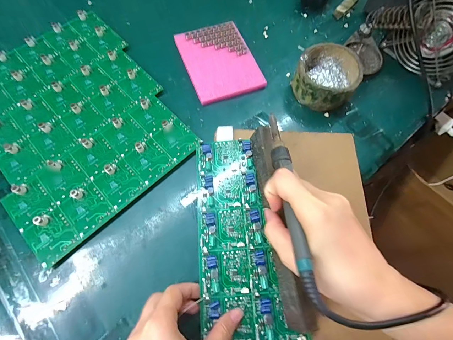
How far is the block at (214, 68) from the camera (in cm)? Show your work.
Opposite edges: (204, 27), (235, 96)
True size ≈ 12.0 cm
Size in pixels = √((235 - 204)² + (96 - 27)²) = 76 px
Focal length ≈ 240 px
Distance from the camera = focal length × true size / size in pixels = 240 × 12.0 / 76 = 37.9 cm
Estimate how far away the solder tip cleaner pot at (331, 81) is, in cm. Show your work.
Opposite edges: (292, 78), (363, 78)
True size ≈ 10.5 cm
Size in pixels = 363 - 292 = 71 px
Distance from the camera = focal length × true size / size in pixels = 240 × 10.5 / 71 = 35.5 cm
